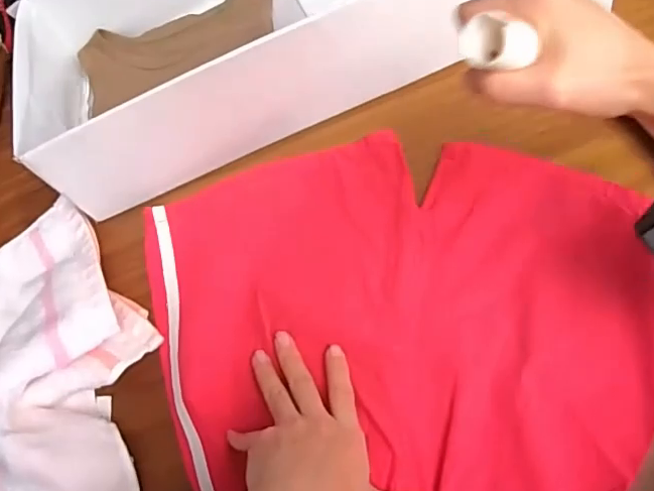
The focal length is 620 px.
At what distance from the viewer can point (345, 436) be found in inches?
13.72

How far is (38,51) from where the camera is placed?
0.487m

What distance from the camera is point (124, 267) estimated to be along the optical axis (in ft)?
1.562

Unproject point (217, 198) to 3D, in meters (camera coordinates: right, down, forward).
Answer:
(-0.084, -0.036, 0.468)

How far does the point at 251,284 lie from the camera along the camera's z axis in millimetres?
435

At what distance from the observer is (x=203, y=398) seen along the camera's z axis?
410 mm

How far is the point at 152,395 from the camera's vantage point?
429 millimetres

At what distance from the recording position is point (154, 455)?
40.9cm

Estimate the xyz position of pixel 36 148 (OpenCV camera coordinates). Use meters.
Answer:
(-0.211, -0.068, 0.411)

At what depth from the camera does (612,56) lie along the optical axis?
0.797 ft

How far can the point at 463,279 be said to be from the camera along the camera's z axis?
402mm
